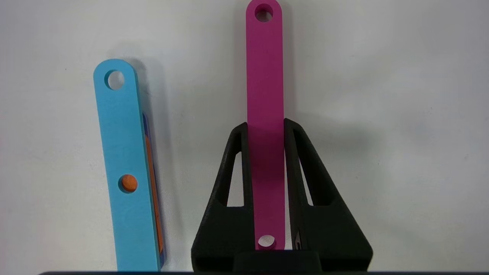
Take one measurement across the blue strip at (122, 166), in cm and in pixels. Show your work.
Real size ≈ 2.0 cm
Opposite edges: (106, 168), (147, 163)
Size in pixels = √((147 - 106)² + (168 - 163)²) = 41 px
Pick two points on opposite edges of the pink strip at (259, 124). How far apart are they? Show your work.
Real size ≈ 1.7 cm
Opposite edges: (247, 125), (283, 124)
Size in pixels = √((283 - 247)² + (125 - 124)²) = 36 px
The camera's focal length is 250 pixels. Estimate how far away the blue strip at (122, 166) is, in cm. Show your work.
Depth = focal length × real size / size in pixels = 250 × 2.0 / 41 = 12.2 cm
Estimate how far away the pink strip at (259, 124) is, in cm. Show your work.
Depth = focal length × real size / size in pixels = 250 × 1.7 / 36 = 11.8 cm
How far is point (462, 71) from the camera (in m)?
0.130
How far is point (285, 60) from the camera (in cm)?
13.0
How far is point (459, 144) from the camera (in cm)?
13.1
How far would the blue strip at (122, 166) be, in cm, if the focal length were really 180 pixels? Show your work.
Depth = focal length × real size / size in pixels = 180 × 2.0 / 41 = 8.8 cm
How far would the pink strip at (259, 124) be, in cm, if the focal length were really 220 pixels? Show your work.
Depth = focal length × real size / size in pixels = 220 × 1.7 / 36 = 10.4 cm
